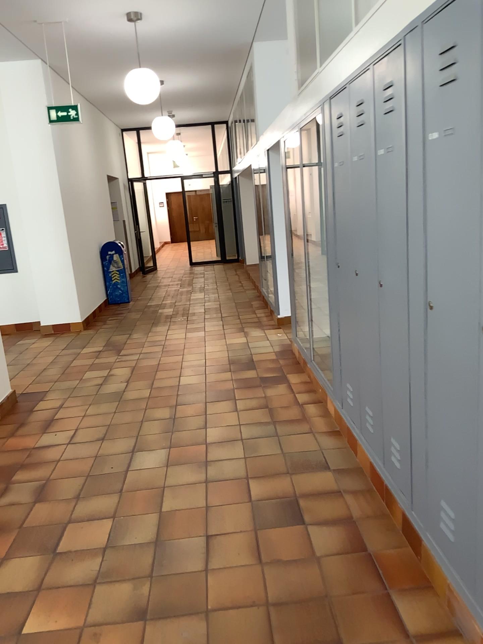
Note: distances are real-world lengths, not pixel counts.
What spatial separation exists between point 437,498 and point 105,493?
1.88 meters

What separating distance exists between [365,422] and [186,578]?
4.38ft

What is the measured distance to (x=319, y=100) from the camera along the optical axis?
3.38 meters

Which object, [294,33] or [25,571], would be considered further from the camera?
[294,33]

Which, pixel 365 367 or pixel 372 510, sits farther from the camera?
pixel 365 367

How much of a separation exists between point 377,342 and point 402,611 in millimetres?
1193

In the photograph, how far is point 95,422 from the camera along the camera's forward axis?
4.13 metres

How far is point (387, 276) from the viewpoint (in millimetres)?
2449

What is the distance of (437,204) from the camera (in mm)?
1863

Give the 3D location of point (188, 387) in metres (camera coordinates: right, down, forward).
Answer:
(-0.46, 0.64, 4.75)

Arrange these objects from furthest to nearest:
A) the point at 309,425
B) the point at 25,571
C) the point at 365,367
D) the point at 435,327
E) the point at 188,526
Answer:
the point at 309,425, the point at 365,367, the point at 188,526, the point at 25,571, the point at 435,327

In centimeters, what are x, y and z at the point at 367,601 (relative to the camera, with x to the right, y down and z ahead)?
(51, 115, 214)

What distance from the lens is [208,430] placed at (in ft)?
12.7

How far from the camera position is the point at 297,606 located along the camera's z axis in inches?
84.6

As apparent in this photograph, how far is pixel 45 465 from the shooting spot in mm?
3502

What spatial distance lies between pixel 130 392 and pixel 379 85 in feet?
10.9

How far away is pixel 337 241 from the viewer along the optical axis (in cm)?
333

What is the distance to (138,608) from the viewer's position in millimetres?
2211

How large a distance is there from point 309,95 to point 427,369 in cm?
216

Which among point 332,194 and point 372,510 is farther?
point 332,194

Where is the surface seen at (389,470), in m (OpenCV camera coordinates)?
(0.75, 0.78, 2.70)

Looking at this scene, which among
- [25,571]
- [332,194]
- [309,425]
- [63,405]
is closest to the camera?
[25,571]

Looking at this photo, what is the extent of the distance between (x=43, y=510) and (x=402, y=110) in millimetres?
2714
